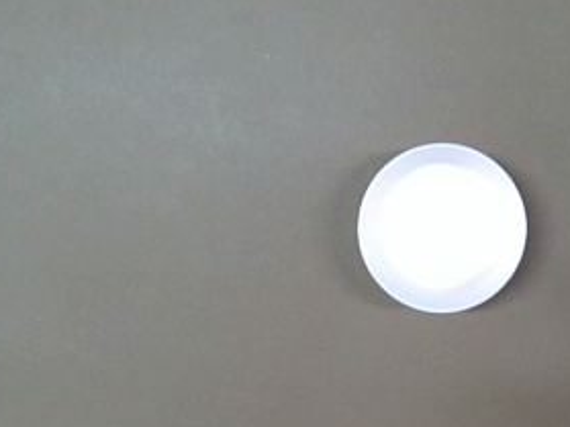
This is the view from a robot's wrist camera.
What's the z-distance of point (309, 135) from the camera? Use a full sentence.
From the viewpoint of this photo, point (309, 135) is 620 millimeters away.

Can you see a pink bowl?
nope

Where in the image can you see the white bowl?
(442, 227)

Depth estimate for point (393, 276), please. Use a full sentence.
Relative to the camera, point (393, 276) sits at a depth of 592 millimeters.

